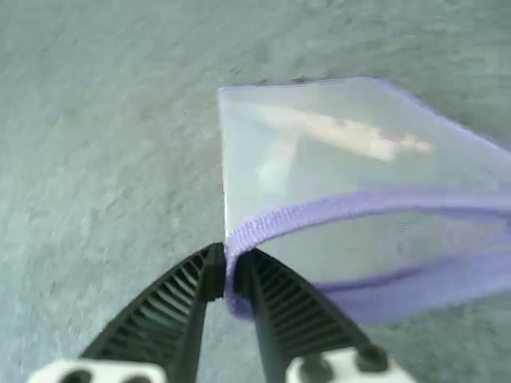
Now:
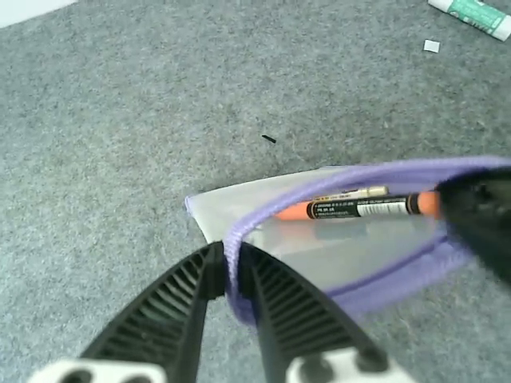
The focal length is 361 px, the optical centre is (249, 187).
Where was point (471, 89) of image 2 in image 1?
out of view
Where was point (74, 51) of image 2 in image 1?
out of view
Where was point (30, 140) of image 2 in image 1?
[41, 90]
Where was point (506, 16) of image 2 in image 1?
out of view
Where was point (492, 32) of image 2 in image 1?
out of view
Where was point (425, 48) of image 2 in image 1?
out of view
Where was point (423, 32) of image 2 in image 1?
out of view
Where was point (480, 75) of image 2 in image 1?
out of view
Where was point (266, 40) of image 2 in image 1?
out of view
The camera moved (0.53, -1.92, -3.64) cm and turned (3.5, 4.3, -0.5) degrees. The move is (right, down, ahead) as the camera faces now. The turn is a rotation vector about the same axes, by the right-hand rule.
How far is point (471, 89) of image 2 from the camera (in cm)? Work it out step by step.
Match in image 1: out of view, so can't triangulate
Estimated depth ≈ 29.3 cm
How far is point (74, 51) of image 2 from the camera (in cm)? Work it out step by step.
Match in image 1: out of view, so can't triangulate
Estimated depth ≈ 30.2 cm
